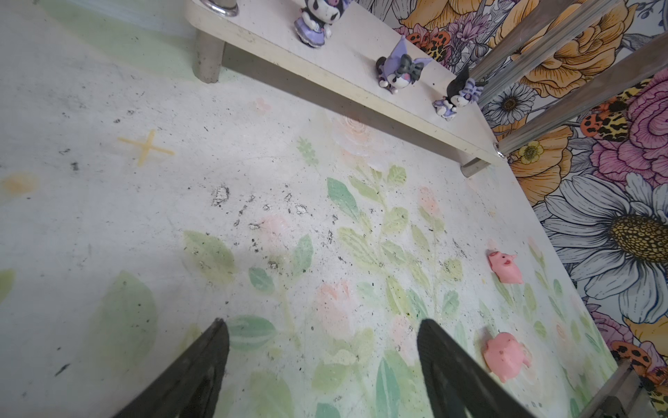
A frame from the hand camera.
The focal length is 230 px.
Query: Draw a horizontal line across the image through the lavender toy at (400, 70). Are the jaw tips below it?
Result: yes
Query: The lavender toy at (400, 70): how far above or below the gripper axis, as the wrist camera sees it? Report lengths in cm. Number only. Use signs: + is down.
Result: -9.2
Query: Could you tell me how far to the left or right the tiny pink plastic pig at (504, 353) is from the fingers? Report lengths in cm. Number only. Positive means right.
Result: 19.3
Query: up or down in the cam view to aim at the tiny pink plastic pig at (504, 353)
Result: down
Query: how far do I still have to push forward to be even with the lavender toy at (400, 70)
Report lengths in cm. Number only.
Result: 21.0
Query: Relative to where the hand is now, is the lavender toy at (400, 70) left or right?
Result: right
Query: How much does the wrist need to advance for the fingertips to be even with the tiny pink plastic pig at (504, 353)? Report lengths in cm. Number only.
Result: 9.1
